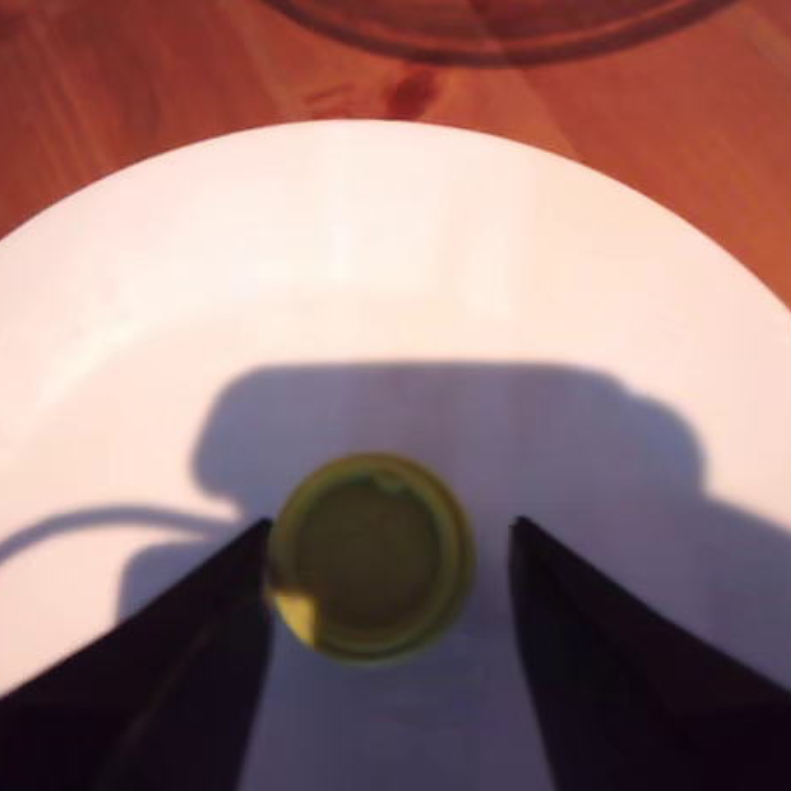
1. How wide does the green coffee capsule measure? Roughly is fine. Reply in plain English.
Probably around 0.03 metres.
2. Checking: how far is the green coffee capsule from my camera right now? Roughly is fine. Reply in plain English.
About 0.12 metres from the camera.
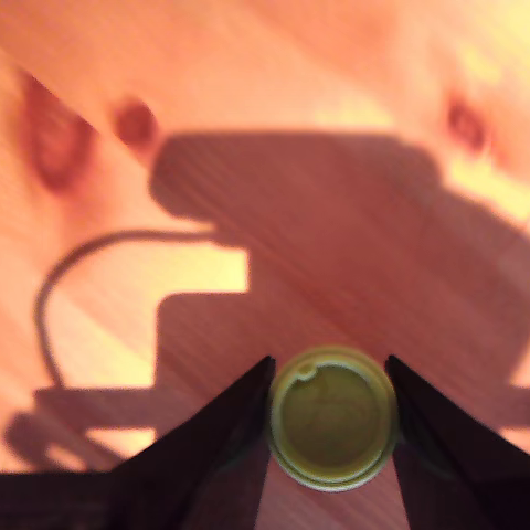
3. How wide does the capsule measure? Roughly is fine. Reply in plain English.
Probably around 0.03 metres.
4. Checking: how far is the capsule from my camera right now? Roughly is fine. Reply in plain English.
About 0.11 metres from the camera.
